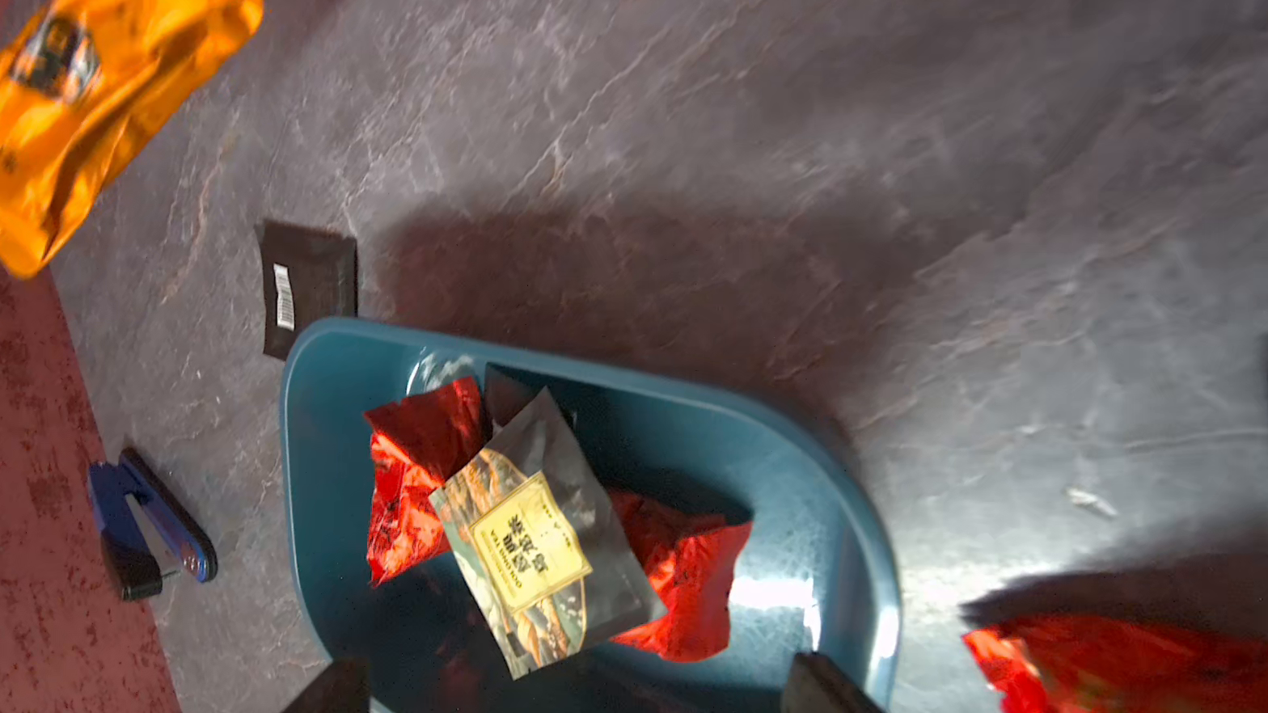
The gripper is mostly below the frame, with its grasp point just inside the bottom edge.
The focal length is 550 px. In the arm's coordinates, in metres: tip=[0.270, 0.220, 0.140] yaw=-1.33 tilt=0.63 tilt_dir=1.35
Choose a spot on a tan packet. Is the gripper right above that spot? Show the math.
Tan packet: pixel (530, 553)
Where the gripper would land: (768, 468)
Gap right in the image ≈ -0.069 m
Gap up in the image ≈ -0.027 m
Image right, in the arm's axes = (cos(yaw), sin(yaw)) = (cos(-1.33), sin(-1.33)) = (0.238, -0.971)
Image up, in the arm's axes = (-sin(yaw), cos(yaw)) = (0.971, 0.238)
Move = gap right × image right + gap up × image up = -0.069 × (0.238, -0.971) + (-0.027) × (0.971, 0.238) = (-0.043, 0.061) m
Target = tip + move = (0.270, 0.220) + (-0.043, 0.061) = (0.227, 0.281) m
Length of the move = √((-0.043)² + 0.061²) = 0.075 m
Lined up (within 0.02 m)? 0.075 ≥ 0.02, so no
